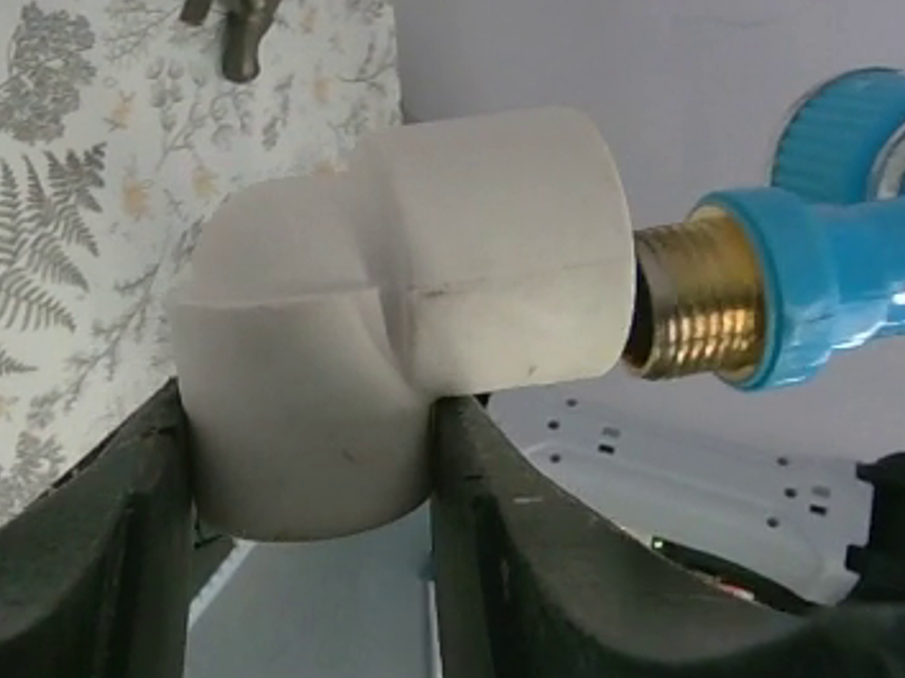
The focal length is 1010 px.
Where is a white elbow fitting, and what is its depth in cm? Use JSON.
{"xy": [458, 264], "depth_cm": 12.3}
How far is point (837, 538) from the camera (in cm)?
47.7
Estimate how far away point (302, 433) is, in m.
0.127
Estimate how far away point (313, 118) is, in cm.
65.2
